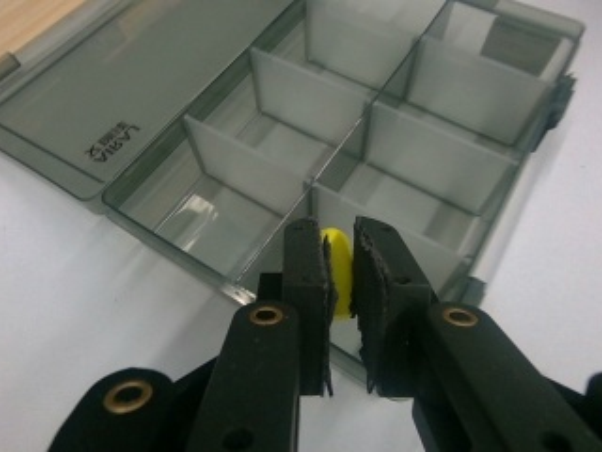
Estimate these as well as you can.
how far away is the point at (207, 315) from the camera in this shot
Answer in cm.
Maybe 17.6 cm.
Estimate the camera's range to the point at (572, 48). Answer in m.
I'd say 0.191 m.
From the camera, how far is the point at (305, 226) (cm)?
Somewhere near 9.8 cm.
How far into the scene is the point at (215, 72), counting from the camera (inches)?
The camera is 9.4 in from the point at (215, 72).
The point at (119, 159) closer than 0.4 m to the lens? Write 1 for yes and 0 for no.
1
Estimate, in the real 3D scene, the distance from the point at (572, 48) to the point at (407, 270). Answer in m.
About 0.181 m.
